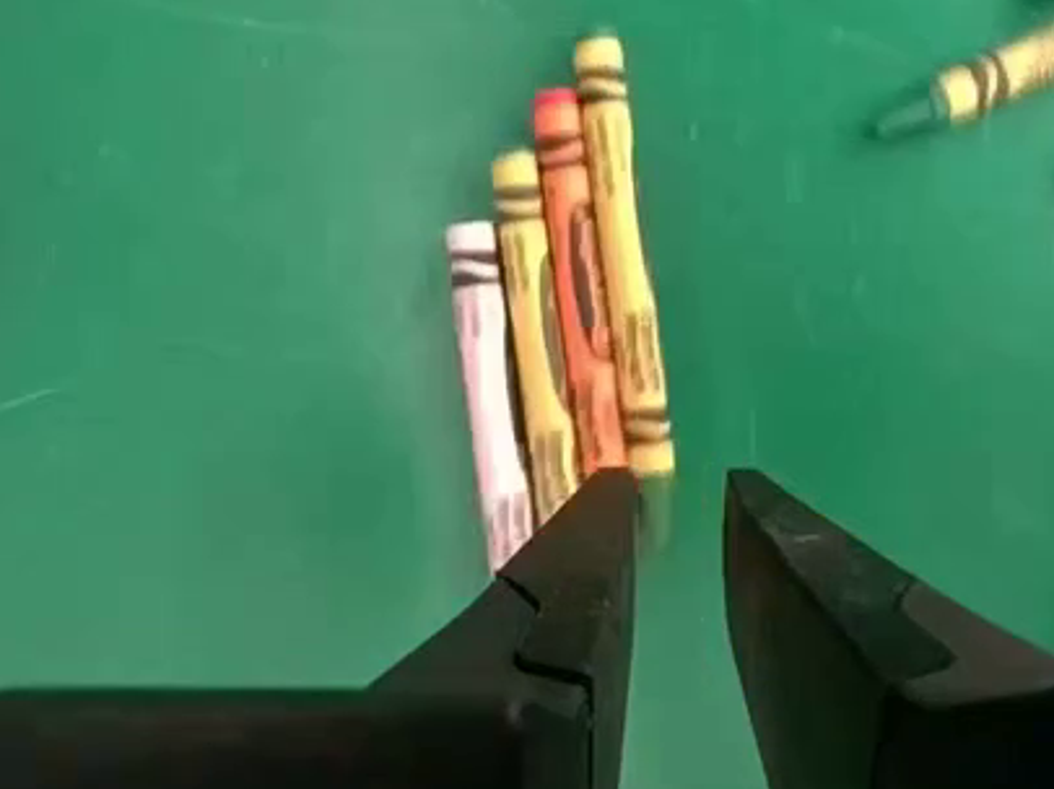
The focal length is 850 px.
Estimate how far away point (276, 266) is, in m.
0.153
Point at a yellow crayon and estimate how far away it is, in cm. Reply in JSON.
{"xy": [523, 234], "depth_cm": 14.9}
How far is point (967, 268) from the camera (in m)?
0.160
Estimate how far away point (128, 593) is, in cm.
15.2
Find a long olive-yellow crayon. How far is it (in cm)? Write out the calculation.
Pixel: (603, 81)
Edges: (596, 37), (653, 477)
Size in the image = √((653 - 596)² + (477 - 37)²) = 444 px
Physical size ≈ 7.9 cm
Distance from the camera = focal length · physical size / size in the image = 850 · 7.9 / 444 = 15.1 cm
